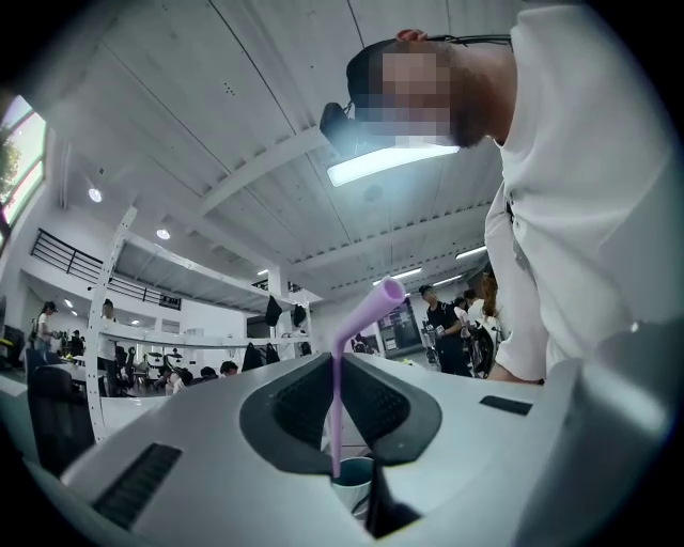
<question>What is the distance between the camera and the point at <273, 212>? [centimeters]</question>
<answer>roughly 180.9 cm</answer>
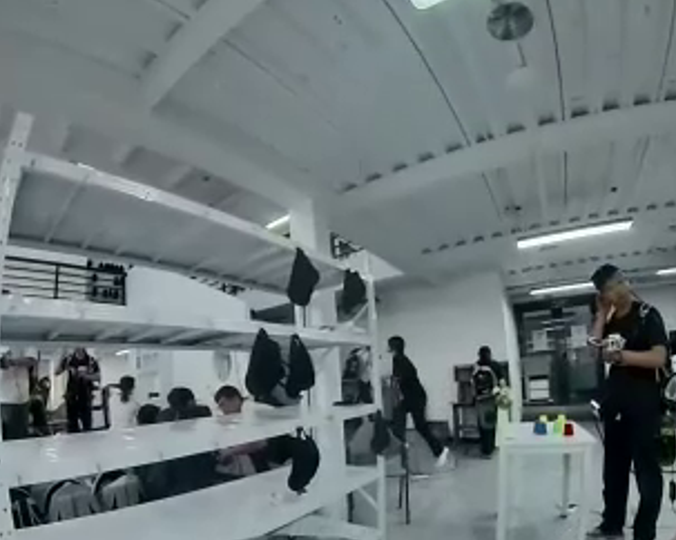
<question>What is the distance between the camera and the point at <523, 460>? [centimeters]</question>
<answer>roughly 325.8 cm</answer>
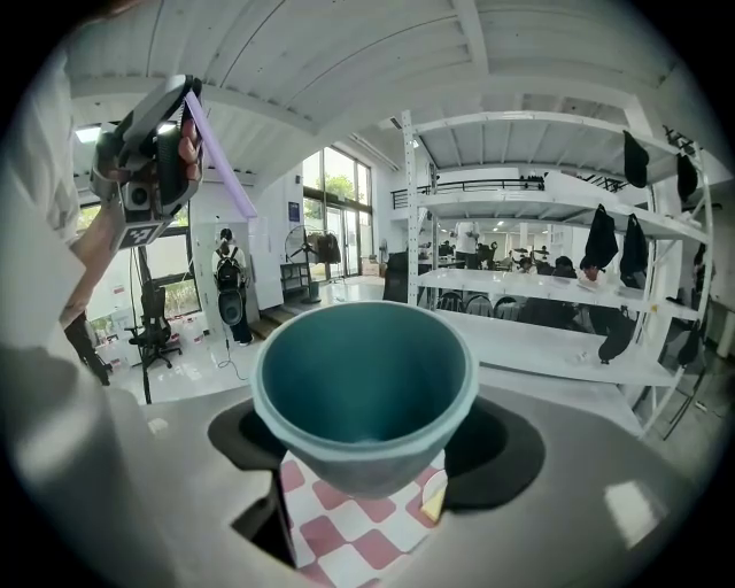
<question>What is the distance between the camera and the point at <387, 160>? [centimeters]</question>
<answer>roughly 500.6 cm</answer>
